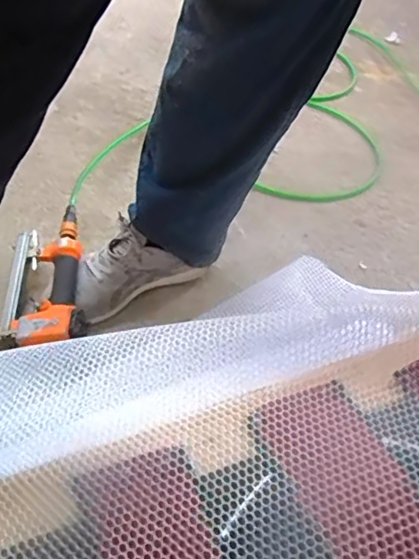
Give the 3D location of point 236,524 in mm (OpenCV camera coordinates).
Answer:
(19, 184, 416)

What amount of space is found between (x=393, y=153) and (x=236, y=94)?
0.79m

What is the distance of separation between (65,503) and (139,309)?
45.7 centimetres

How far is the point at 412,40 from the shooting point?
1631 mm

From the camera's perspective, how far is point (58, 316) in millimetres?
735

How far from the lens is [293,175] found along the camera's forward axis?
1.11 m

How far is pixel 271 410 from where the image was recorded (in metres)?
0.49

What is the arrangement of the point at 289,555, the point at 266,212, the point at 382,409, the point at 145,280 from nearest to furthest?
the point at 289,555, the point at 382,409, the point at 145,280, the point at 266,212

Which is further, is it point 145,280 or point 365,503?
point 145,280

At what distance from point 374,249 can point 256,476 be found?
64.8 cm

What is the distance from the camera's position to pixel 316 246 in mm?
998

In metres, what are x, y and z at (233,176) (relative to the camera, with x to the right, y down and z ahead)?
(0.028, -0.123, 0.682)

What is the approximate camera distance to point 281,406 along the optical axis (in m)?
0.49

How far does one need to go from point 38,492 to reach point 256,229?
666 millimetres

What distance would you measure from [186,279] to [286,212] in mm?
262

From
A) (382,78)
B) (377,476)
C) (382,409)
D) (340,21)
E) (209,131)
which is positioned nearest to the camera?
(377,476)

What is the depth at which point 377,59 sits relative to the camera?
4.629 feet

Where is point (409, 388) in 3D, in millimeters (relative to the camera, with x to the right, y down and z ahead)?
(177, 98, 513)

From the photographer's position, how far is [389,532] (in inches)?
16.25

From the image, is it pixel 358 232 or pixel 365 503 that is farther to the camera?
pixel 358 232

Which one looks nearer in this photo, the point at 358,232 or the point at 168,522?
the point at 168,522

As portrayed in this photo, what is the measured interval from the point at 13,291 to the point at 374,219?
65.8 cm

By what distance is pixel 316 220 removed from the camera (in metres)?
1.04
